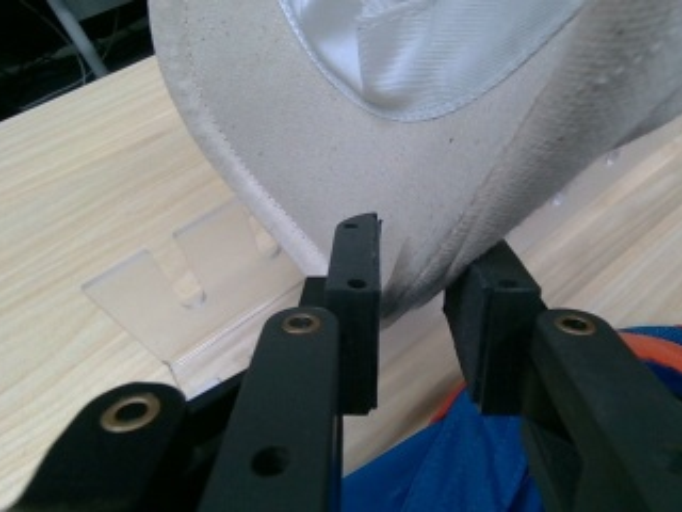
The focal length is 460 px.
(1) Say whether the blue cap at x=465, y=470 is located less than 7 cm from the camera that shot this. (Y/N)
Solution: N
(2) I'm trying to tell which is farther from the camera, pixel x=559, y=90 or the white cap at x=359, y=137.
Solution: the white cap at x=359, y=137
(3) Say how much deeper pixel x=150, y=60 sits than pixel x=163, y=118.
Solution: around 5.7 cm
